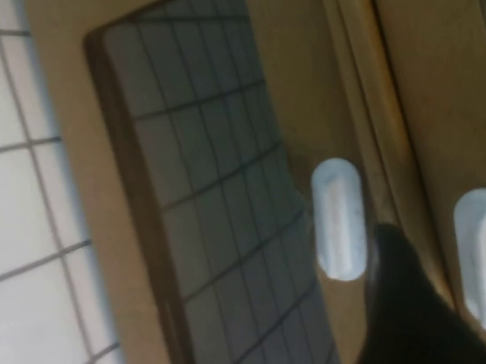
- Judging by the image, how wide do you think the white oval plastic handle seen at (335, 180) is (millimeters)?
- 16 millimeters.
